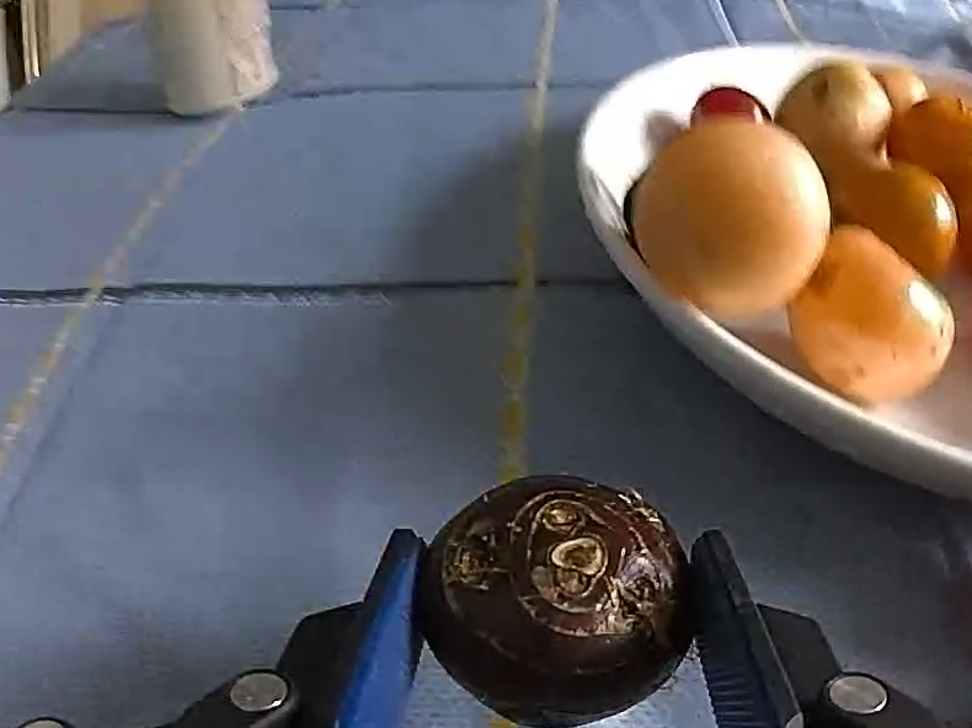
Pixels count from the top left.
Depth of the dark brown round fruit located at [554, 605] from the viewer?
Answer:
About 10 centimeters from the camera.
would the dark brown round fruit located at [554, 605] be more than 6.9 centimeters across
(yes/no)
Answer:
No
